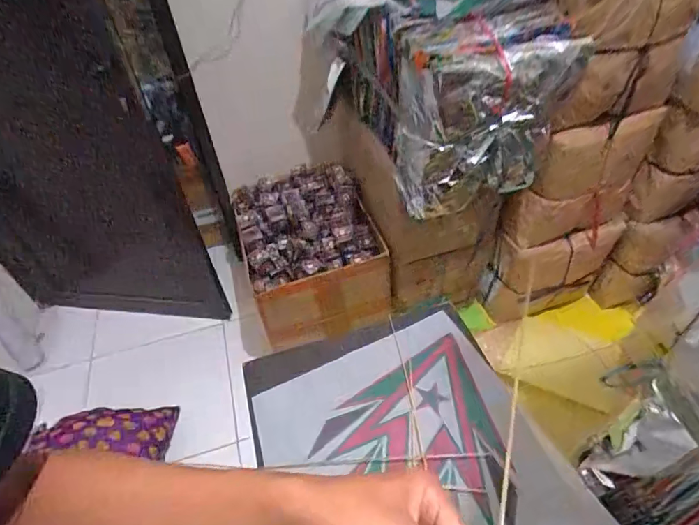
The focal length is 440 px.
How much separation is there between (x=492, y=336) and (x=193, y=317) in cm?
121.7

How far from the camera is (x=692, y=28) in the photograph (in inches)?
42.51

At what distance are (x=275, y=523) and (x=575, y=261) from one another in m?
1.48

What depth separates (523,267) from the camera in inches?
60.92

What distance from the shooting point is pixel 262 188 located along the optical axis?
5.121 feet

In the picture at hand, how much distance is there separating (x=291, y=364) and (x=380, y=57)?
830 mm

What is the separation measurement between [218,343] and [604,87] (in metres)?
1.61

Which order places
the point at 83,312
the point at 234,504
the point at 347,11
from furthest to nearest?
the point at 83,312 > the point at 347,11 > the point at 234,504

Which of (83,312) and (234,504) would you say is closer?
(234,504)

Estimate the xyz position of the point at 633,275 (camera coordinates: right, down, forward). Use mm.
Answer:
(1057, 48, 1636)

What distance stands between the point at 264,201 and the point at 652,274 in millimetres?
1439

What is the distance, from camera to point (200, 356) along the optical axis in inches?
73.99

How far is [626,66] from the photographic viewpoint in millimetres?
1065

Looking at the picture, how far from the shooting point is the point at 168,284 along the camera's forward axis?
6.262ft

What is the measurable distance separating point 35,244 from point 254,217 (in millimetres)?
1014

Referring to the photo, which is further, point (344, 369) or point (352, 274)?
point (352, 274)

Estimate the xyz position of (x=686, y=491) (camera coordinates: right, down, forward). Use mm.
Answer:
(404, 275, 527)

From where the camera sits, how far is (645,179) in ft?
4.63

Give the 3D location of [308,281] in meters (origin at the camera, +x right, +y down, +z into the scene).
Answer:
(-0.121, 0.055, 1.306)

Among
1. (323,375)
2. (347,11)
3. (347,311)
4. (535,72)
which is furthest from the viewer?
(347,311)

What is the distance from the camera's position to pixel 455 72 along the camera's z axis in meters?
0.87

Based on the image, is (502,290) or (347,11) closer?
(347,11)

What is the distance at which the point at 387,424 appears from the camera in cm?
67.0
